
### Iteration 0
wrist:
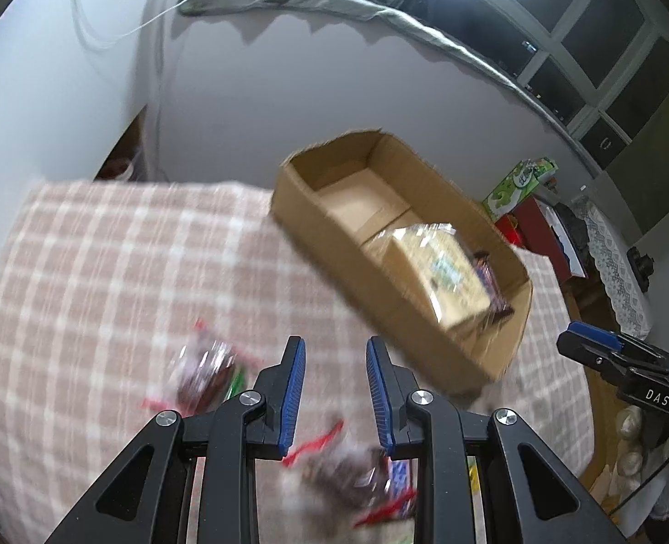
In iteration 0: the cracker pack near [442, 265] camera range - 0.25 m

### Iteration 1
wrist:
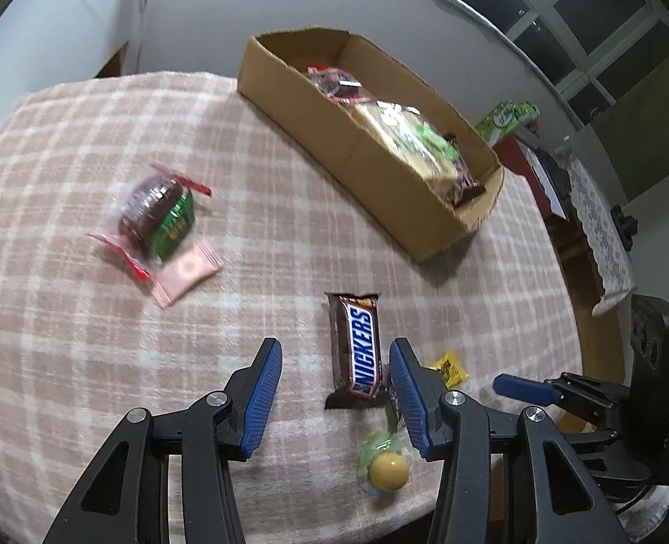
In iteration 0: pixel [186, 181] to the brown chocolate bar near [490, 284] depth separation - 0.46 m
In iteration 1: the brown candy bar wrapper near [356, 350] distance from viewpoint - 0.16 m
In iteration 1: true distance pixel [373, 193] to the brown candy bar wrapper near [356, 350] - 0.12 m
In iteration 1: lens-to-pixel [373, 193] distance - 0.21 m
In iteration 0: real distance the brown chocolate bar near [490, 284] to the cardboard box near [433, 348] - 0.12 m
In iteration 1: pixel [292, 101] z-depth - 0.20 m
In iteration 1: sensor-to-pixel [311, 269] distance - 0.19 m
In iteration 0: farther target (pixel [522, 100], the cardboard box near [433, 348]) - Pixel [522, 100]
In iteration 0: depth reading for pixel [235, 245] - 0.24 m
